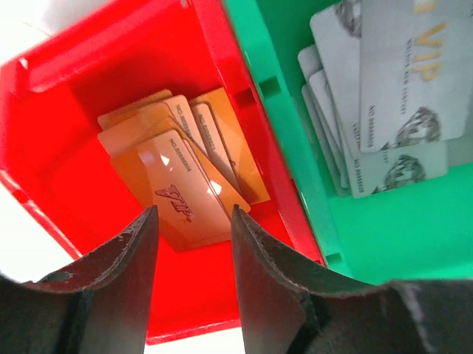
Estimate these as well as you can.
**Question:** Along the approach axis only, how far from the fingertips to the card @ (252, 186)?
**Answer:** Approximately 5.1 centimeters

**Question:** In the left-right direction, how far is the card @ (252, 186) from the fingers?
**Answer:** Right: 3.9 centimeters

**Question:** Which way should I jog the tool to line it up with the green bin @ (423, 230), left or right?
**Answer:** Right

